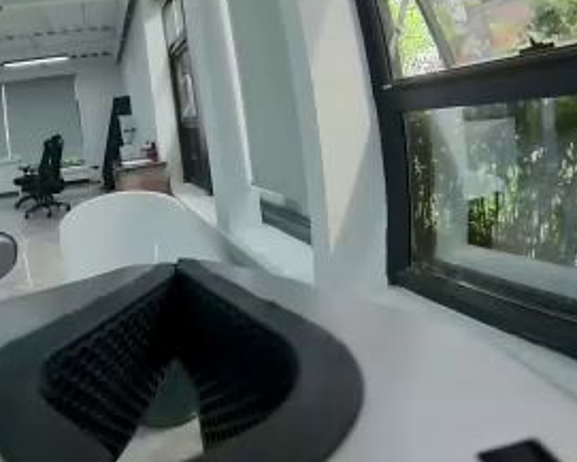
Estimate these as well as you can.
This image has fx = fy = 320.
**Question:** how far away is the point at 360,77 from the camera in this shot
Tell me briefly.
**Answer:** Seen from the camera, the point at 360,77 lies at a depth of 1.02m.

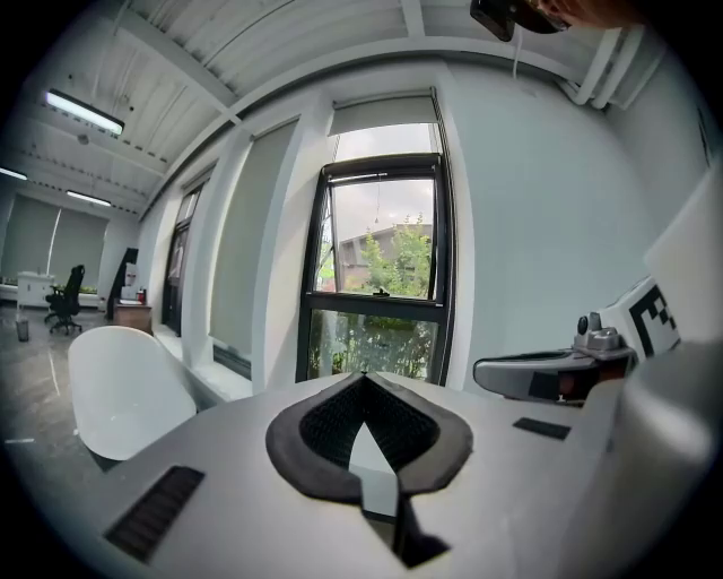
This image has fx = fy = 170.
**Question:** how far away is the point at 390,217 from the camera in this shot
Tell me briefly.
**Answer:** Seen from the camera, the point at 390,217 lies at a depth of 1.03m.

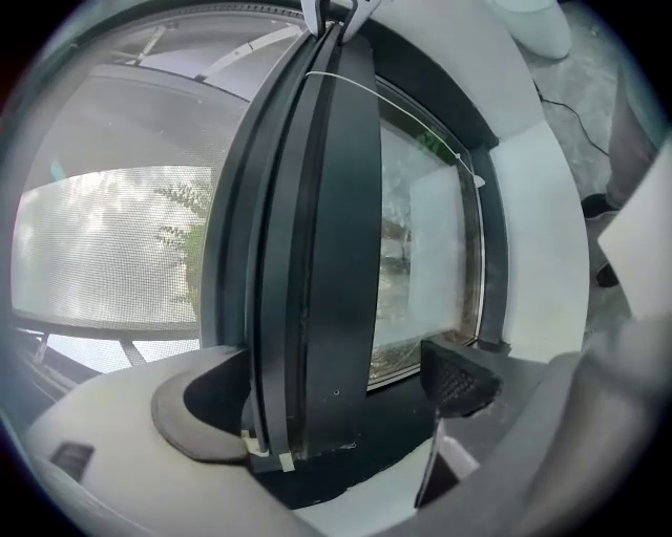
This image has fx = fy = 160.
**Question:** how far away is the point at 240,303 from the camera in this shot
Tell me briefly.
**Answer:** Seen from the camera, the point at 240,303 lies at a depth of 0.08m.

